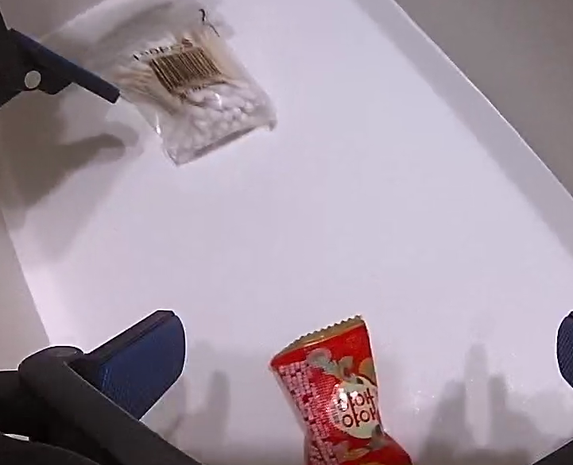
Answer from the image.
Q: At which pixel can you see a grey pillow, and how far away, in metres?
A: Grey pillow not found
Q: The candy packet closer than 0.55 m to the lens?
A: Yes
